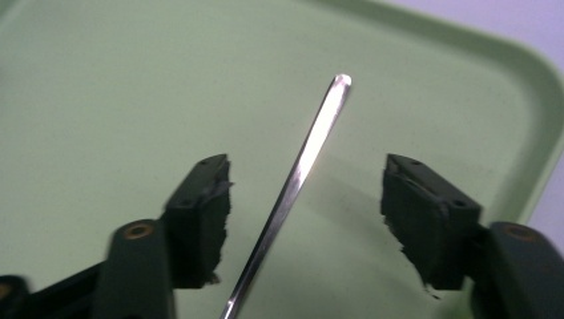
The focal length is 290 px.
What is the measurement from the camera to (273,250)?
0.134 meters

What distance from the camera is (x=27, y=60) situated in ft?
0.718

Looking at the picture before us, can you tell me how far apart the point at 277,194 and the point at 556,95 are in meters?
0.127

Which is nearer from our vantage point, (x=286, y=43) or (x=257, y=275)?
(x=257, y=275)

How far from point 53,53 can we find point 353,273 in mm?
255

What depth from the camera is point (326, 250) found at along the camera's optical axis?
12.9 cm

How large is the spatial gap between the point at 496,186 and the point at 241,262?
0.117 metres

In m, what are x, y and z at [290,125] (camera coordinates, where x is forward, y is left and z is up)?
(0.152, -0.005, 0.018)

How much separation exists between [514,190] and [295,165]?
0.093m

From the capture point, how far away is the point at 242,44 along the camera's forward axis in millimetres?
175

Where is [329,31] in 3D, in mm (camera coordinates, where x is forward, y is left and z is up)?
(163, -27, 73)

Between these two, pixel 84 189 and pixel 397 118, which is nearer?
pixel 397 118

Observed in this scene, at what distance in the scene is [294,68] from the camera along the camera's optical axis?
161 mm

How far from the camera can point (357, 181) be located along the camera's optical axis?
0.444ft

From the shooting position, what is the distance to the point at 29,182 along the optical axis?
182 millimetres

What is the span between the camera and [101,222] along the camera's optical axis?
0.161 metres

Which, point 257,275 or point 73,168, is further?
point 73,168

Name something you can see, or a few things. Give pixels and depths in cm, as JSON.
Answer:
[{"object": "thin handle", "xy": [319, 120], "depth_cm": 14.8}]
